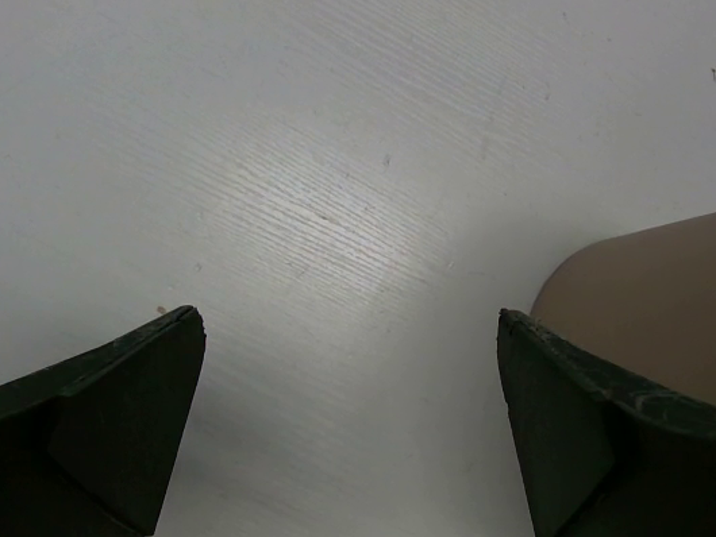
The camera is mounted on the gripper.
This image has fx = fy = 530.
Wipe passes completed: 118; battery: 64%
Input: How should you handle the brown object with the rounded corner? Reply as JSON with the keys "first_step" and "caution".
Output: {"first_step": "Move the camera to the right to see the whole object before choosing a grasp", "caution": "Avoid bumping it with the right finger, which already overlaps it in view"}
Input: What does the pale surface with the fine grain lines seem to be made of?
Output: Painted or laminated wood
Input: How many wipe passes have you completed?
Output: 118 passes
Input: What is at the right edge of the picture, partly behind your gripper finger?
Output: It is a plain brown object with a smooth, rounded corner, only partly in view.
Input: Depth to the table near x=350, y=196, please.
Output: 12.2 inches
